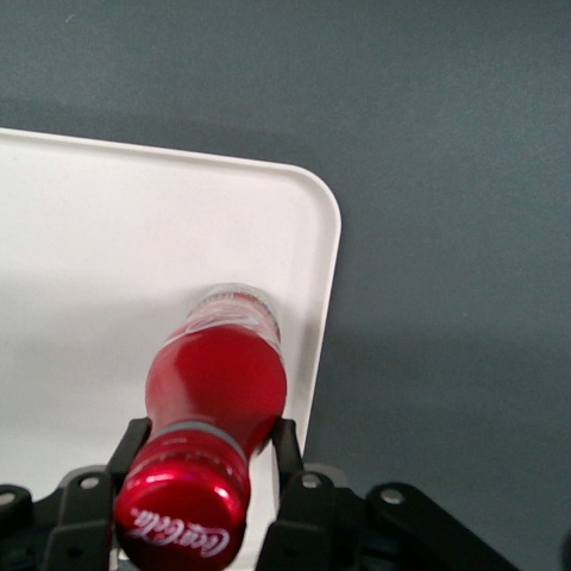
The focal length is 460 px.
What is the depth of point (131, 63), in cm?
27.0
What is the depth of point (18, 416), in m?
0.303
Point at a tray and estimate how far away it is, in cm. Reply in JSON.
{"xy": [27, 267], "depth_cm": 28.8}
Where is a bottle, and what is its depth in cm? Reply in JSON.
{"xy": [218, 386], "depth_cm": 14.9}
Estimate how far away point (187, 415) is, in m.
0.136
